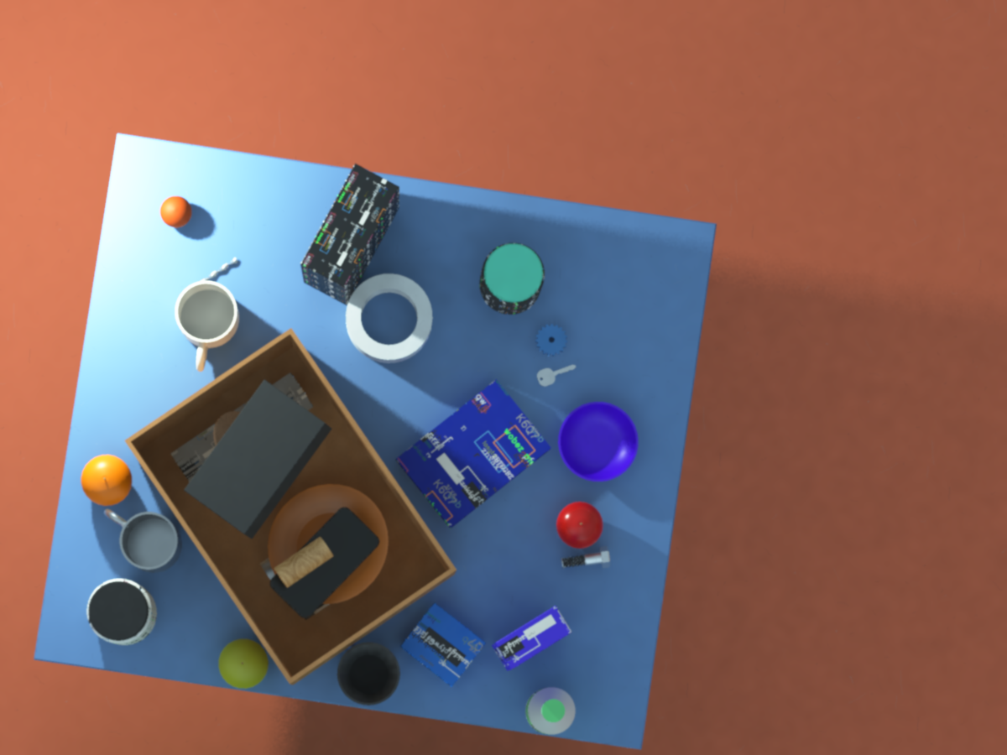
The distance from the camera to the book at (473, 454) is 16.3 feet.
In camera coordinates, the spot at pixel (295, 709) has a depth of 18.4 feet.
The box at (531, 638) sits 15.7 feet from the camera.
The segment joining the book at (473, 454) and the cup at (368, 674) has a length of 1.1 feet.
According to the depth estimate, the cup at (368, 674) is 16.3 feet from the camera.
